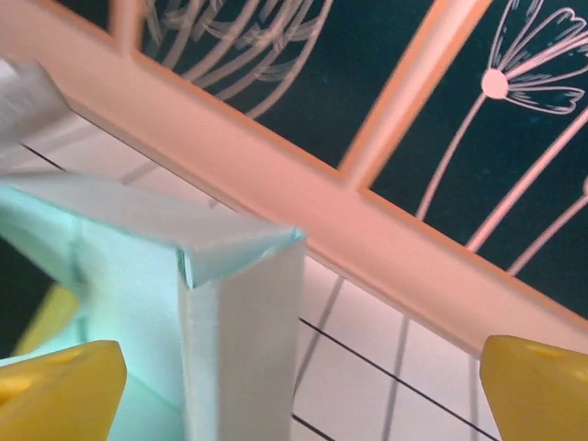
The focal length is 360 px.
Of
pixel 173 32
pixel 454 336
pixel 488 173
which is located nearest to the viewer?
pixel 488 173

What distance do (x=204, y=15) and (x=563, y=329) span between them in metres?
0.571

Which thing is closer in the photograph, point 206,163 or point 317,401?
point 317,401

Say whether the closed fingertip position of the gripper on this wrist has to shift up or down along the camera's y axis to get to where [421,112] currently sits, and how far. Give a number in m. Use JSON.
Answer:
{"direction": "up", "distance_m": 0.153}

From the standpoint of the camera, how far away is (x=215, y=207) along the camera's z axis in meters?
0.486

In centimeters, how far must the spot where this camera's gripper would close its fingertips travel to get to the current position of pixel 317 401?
29.0

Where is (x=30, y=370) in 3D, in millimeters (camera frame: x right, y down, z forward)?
(-54, 30, 74)

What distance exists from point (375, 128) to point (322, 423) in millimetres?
309

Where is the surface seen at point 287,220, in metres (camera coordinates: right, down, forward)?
(-0.009, -0.006, 0.513)

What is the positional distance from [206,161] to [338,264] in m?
0.237

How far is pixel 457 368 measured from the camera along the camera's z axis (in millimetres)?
447

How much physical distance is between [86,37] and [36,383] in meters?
0.562

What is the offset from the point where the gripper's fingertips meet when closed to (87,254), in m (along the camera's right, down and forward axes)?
(-0.107, -0.019, 0.091)

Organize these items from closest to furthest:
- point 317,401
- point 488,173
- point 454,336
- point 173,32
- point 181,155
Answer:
1. point 317,401
2. point 488,173
3. point 173,32
4. point 454,336
5. point 181,155

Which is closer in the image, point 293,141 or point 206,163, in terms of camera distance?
point 293,141

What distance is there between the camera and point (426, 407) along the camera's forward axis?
15.34 inches

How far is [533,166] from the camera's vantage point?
36.7 centimetres

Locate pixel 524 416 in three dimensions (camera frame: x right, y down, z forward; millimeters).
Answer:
(50, 41, 77)

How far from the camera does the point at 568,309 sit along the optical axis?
16.77 inches

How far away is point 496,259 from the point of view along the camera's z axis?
0.430 metres

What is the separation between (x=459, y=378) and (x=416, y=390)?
0.072 m

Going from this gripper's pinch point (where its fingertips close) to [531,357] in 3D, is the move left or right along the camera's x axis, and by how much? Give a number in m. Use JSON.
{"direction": "right", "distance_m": 0.048}

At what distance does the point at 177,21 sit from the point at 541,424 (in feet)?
1.631

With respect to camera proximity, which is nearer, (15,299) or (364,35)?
(15,299)

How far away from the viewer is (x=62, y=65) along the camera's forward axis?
53.1 cm

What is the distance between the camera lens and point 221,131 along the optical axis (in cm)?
48.4

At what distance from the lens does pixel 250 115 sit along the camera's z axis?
458 mm
